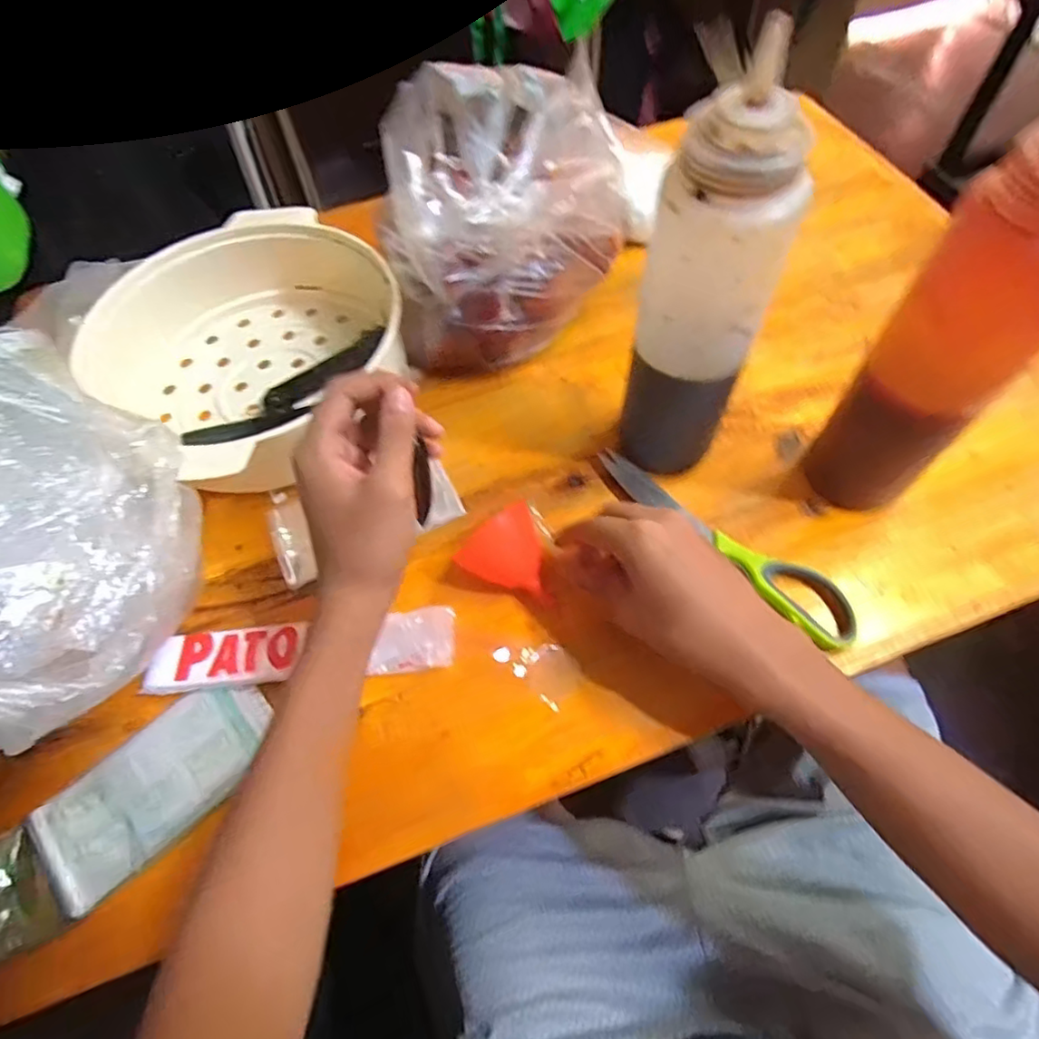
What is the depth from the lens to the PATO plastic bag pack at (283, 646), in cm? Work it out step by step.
Opposite edges: (145, 671), (455, 636)
Physical span across the view: about 19.6 cm
Span in the image = sqrt((455 - 145)^2 + (671 - 636)^2) = 312 px
Focal length: about 610 px
Depth = focal length * physical span / span in the image = 610 * 19.6 / 312 = 38.3 cm
